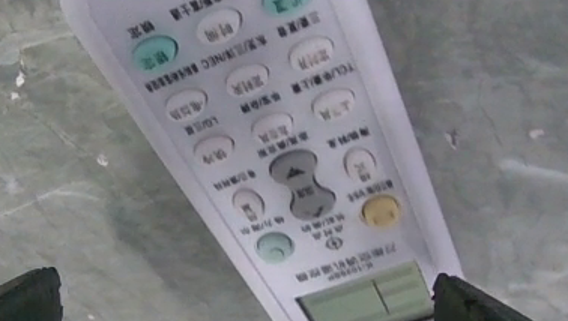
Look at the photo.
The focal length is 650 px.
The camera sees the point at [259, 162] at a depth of 0.131 m.
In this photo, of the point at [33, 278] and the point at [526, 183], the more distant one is the point at [526, 183].
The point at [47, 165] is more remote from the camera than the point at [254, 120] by 0.030 m.
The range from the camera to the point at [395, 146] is 0.131 m.
